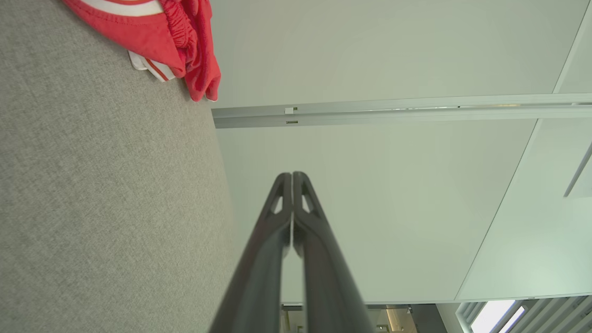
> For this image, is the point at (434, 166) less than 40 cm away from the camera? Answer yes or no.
no
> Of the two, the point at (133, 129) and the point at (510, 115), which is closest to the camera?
point at (133, 129)
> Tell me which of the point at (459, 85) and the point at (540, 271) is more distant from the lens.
point at (540, 271)
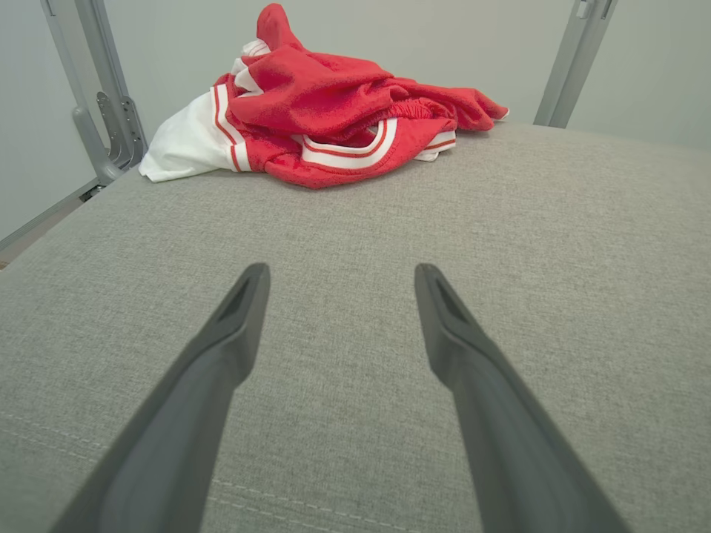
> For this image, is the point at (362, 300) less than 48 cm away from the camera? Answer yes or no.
yes
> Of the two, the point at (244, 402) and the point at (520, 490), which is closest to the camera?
point at (520, 490)
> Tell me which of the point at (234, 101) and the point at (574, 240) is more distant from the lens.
point at (234, 101)
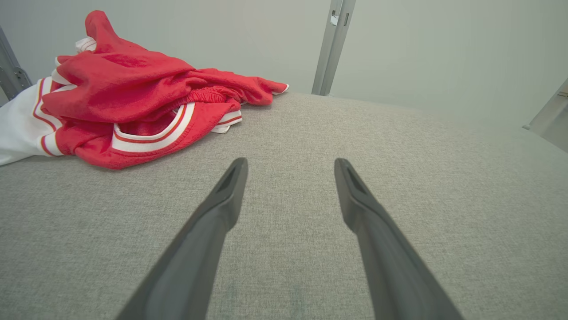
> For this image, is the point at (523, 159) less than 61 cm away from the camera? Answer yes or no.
yes
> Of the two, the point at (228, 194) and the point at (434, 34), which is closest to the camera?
point at (228, 194)
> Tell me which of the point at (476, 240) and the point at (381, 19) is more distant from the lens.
point at (381, 19)
